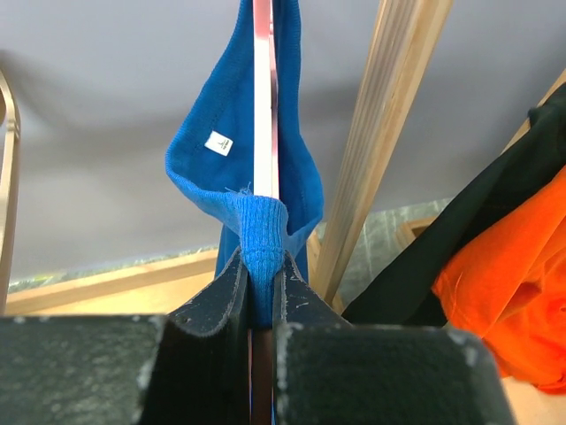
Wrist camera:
The actual distance between pixel (30, 283) and pixel (408, 44) is close to 692 millimeters.
The actual distance between pixel (435, 279) and pixel (26, 303) is close to 603 millimeters.
The actual distance between pixel (304, 94) and pixel (563, 304) is close to 503 millimeters.
The z-distance from the camera to pixel (435, 279) is 369 millimeters.
Relative to the camera, pixel (563, 304) sits at a depth of 524 millimeters.
Seen from the camera, pixel (304, 94) lies at a depth of 449 millimeters.
The camera sees pixel (408, 44) at a depth of 195 millimeters.
